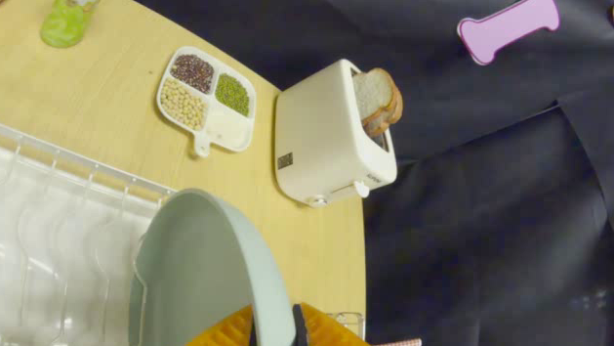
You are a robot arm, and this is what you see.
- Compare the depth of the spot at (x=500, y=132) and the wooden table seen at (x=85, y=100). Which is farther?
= spot at (x=500, y=132)
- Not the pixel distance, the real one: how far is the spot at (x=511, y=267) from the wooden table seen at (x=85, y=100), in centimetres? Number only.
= 97.2
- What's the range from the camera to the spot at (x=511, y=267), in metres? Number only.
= 0.667
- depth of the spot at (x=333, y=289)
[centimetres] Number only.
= 51.7
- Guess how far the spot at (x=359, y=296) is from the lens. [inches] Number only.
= 21.9
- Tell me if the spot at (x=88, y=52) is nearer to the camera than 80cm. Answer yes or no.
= yes
